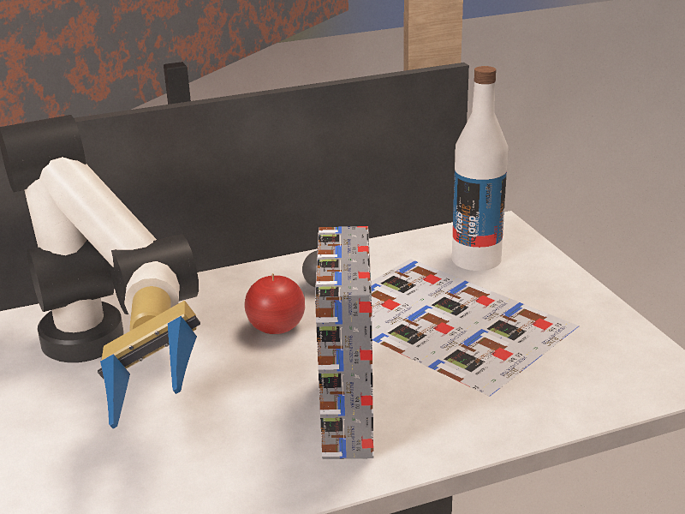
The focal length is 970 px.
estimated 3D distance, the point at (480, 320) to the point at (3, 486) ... 0.65 m.
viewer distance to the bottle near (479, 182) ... 1.39 m.
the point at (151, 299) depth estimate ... 1.12 m.
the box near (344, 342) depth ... 1.01 m.
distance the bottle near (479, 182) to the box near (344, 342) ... 0.47 m.
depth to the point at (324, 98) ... 1.64 m.
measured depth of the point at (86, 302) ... 1.26 m.
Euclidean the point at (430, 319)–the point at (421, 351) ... 0.08 m.
